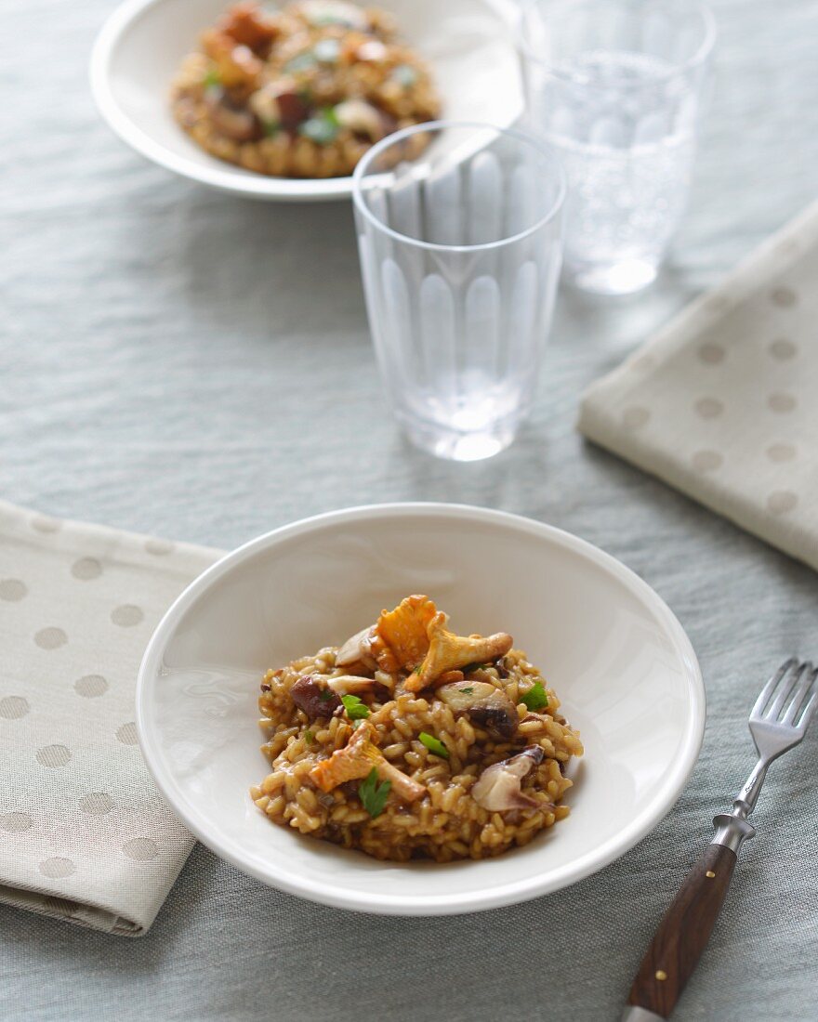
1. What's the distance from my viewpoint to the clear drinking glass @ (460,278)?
~85.3 centimeters
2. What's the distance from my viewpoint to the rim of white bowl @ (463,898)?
~65.0 centimeters
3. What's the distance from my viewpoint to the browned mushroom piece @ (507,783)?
~68.7 centimeters
